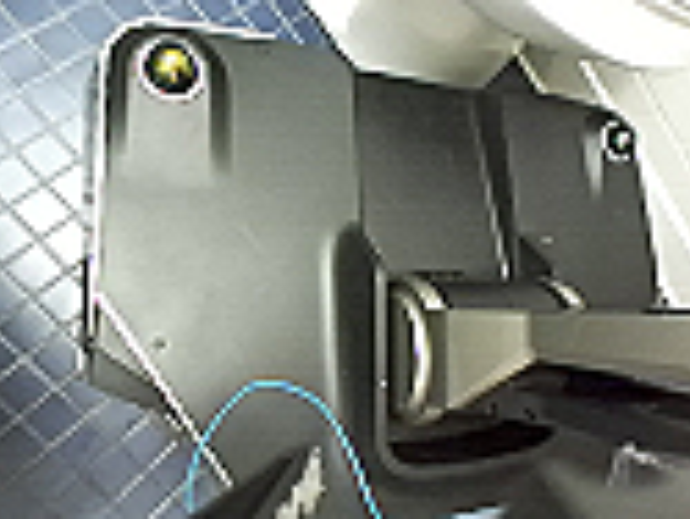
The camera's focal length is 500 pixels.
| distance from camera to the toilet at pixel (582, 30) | 466 millimeters. |
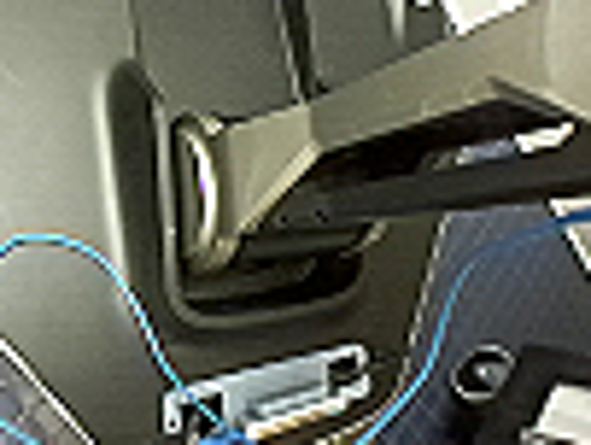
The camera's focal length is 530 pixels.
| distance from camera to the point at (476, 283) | 1197 millimeters. |
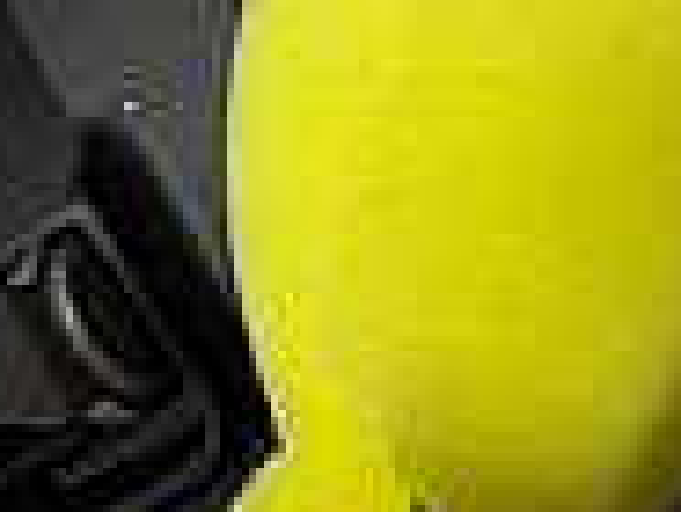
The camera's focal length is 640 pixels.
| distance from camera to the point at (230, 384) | 409 millimeters. |
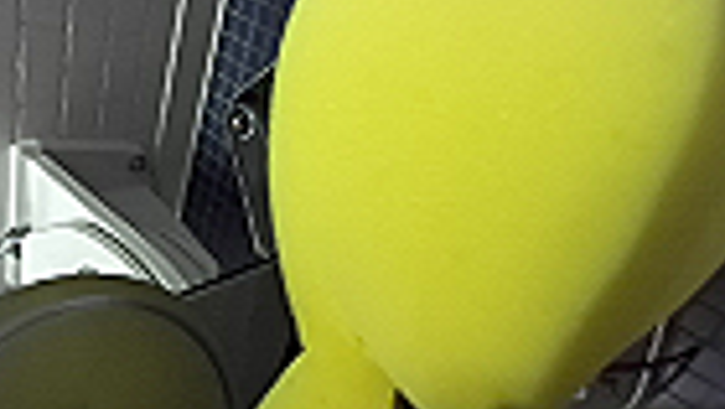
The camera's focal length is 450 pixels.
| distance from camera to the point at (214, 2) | 1019 millimeters. |
